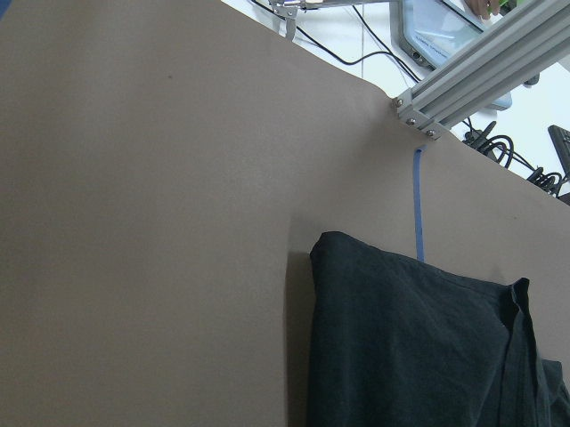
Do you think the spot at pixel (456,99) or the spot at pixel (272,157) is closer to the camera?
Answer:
I'd say the spot at pixel (272,157).
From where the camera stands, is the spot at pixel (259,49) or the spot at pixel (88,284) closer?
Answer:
It looks like the spot at pixel (88,284) is nearer.
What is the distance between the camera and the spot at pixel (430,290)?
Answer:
I'd say 39.9 centimetres.
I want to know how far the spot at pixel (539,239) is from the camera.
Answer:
56.1 centimetres or so.
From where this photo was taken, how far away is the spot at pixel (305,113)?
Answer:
Looks like 40.5 centimetres.
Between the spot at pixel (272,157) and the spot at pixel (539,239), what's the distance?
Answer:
Close to 41.5 centimetres.
